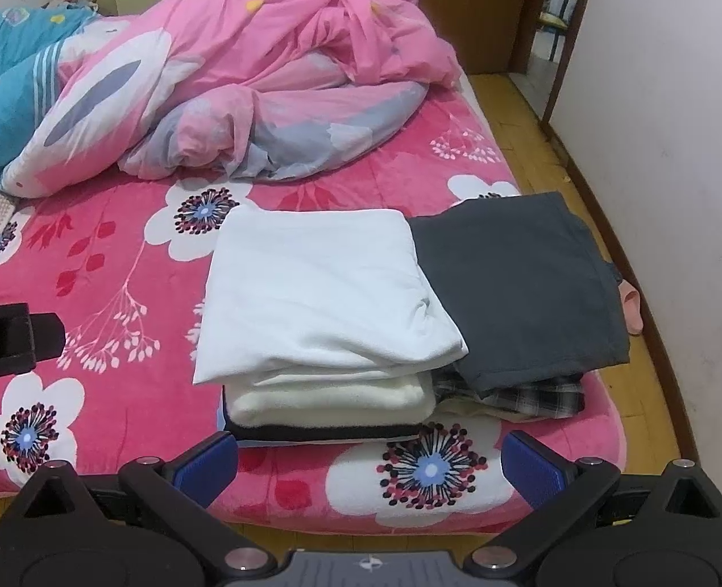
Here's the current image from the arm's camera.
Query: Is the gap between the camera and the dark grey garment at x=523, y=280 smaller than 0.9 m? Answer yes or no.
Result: Yes.
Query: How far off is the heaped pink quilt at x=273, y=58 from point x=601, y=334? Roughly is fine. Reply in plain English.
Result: Around 0.86 m, point to point.
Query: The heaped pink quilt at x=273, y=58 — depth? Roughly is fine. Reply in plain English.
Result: Roughly 0.87 m from the viewpoint.
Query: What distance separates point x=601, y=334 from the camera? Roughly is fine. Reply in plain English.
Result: It's roughly 0.46 m from the lens.
